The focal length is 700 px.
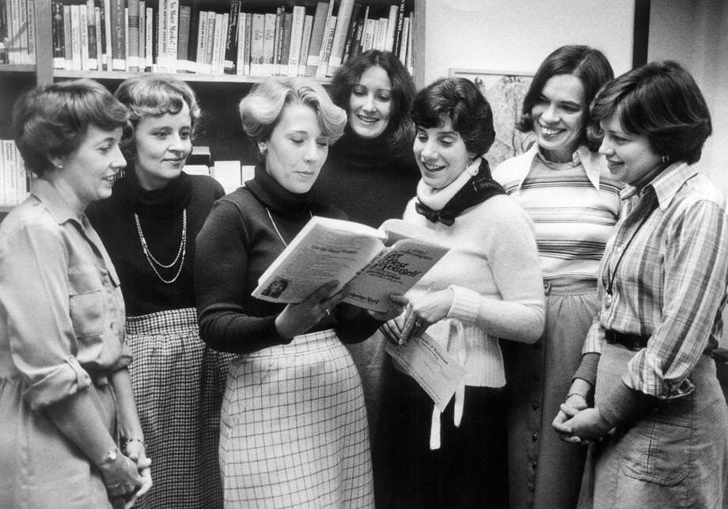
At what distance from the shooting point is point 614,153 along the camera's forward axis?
66.1 inches

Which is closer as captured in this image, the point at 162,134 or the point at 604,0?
the point at 162,134

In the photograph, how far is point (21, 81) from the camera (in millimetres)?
2525

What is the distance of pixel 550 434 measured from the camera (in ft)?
6.54

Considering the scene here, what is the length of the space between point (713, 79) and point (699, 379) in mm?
2174

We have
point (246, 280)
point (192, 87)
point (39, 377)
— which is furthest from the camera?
point (192, 87)

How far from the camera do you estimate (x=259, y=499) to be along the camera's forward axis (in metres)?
1.60

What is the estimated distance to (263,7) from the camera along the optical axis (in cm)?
274

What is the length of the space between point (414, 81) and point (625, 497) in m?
1.71

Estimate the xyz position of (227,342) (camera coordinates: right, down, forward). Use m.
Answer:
(-0.29, 0.19, 1.52)

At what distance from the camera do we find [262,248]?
1.62 metres

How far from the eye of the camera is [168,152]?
1937 millimetres

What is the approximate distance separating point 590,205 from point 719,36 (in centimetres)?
176

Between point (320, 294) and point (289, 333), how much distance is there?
0.38ft

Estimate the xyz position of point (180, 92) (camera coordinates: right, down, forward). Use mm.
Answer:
(-523, -461, 2004)

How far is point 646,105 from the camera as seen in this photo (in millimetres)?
1614

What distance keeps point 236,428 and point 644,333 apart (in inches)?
38.0

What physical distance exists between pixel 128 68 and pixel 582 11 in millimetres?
2013

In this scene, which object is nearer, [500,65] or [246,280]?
[246,280]

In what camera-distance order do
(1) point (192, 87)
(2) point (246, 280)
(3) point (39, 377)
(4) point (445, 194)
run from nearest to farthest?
(3) point (39, 377)
(2) point (246, 280)
(4) point (445, 194)
(1) point (192, 87)

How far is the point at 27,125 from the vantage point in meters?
1.51

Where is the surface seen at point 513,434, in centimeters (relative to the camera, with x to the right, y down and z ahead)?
(43, 52, 204)
